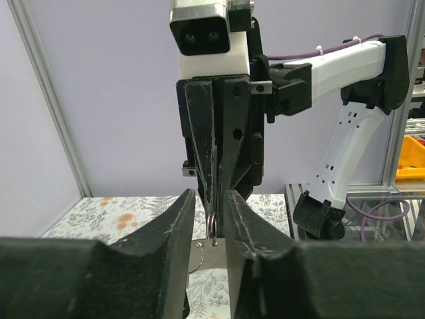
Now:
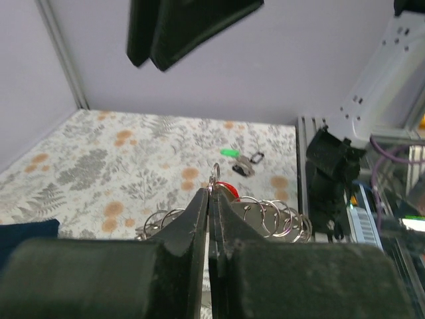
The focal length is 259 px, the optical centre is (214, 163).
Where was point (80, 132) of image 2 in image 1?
[84, 219]
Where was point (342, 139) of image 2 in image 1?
[323, 201]
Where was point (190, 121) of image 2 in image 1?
hidden
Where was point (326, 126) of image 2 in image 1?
[307, 191]
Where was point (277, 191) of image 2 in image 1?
hidden
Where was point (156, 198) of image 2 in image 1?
hidden
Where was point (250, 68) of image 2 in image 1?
hidden
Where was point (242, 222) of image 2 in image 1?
on the gripper
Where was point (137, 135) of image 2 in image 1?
[138, 217]
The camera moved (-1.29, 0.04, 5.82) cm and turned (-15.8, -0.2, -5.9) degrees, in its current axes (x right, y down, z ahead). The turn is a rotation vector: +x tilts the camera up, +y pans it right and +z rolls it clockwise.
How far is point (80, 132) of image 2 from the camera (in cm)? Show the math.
In image 1: (84, 219)
Lens distortion: small
Without the rotation = (84, 219) rotated by (15.8, 0.2, 5.9) degrees = (86, 133)
Parallax in x = 86 - 80 = 6 px, too small to triangulate
Depth by eye ~ 75.6 cm
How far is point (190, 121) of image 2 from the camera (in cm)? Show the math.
In image 1: hidden, so can't triangulate
Depth by eye ~ 78.2 cm
